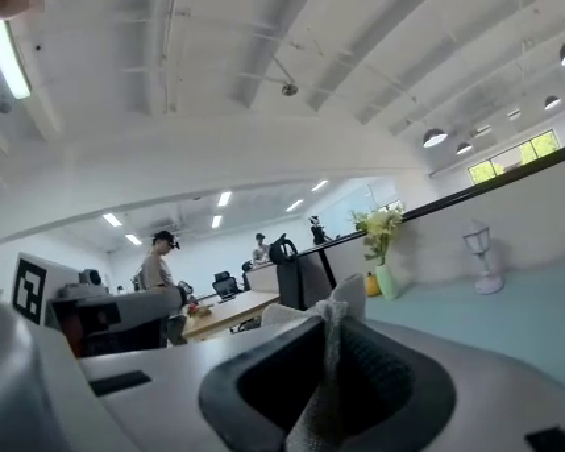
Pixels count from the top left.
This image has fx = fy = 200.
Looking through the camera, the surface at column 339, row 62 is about 2.51 m away.
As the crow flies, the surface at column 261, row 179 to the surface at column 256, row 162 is 0.28 m.
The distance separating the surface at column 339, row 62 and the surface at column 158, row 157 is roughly 2.98 m.
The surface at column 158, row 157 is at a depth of 2.44 m.
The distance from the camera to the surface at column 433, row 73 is 2.57 m.
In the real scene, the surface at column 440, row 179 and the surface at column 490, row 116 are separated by 2.40 m, point to point.
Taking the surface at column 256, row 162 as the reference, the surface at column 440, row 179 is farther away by 1.79 m.
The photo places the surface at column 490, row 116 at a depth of 2.89 m.
